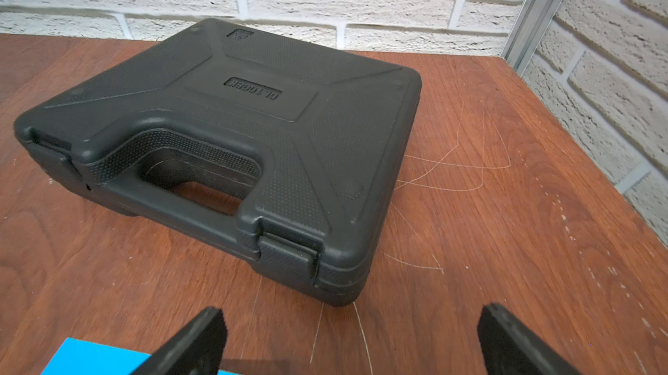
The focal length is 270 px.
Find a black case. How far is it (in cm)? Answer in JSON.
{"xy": [275, 118], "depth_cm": 17.6}
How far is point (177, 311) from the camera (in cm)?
15.7
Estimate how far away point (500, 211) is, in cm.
23.0
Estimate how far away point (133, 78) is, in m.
0.196
